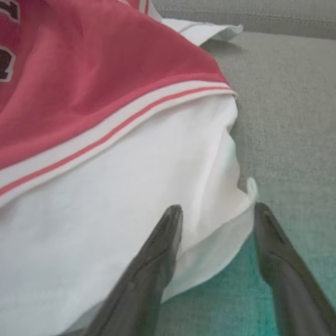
Operator: Depth of the white sleeve near (104, 217) from the viewer?
Options: 122 mm | 80 mm
Robot: 122 mm
Operator: From the viewpoint of this shot, is point (255, 63) under 140 mm away?
Options: No | Yes
Robot: No
Operator: Estimate the distance from the camera to point (178, 307).
Options: 27 mm | 92 mm | 40 mm | 61 mm
Robot: 92 mm
Operator: If I'm looking through this camera, how far away is point (67, 11)?
Options: 759 mm | 1594 mm | 172 mm | 361 mm
Robot: 172 mm
